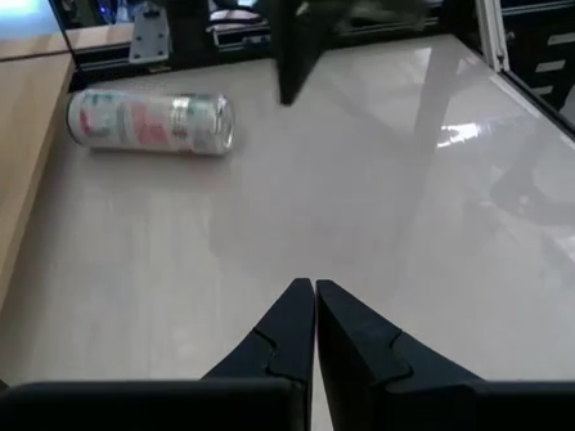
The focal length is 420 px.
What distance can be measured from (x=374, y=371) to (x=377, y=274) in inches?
10.71

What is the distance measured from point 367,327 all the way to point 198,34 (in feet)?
1.715

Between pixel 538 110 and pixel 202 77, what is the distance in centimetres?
39.8

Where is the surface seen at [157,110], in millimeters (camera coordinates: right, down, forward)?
(-123, -99, 391)

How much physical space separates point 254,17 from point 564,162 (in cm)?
39.5

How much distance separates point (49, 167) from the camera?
0.418m

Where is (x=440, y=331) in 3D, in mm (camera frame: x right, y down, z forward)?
(109, 82, 297)

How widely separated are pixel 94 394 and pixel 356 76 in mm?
541

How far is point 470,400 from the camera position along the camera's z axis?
0.036 m

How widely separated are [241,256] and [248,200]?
2.52 inches

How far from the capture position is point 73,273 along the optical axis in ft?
1.072

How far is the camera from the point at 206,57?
0.540 m

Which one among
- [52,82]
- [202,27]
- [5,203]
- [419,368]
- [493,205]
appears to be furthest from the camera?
[202,27]

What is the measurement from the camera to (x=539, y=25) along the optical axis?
615mm

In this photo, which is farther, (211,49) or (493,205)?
(211,49)

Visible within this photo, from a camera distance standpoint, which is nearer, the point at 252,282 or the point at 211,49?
the point at 252,282

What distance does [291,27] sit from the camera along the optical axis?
0.324m

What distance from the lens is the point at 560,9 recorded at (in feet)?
1.997

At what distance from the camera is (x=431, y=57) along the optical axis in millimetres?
565

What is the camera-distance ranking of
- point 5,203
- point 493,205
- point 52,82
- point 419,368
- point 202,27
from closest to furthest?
point 419,368, point 5,203, point 493,205, point 52,82, point 202,27

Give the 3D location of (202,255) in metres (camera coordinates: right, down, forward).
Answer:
(-0.070, 0.033, 0.339)

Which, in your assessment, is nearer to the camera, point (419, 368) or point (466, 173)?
point (419, 368)

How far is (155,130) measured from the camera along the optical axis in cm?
39.3
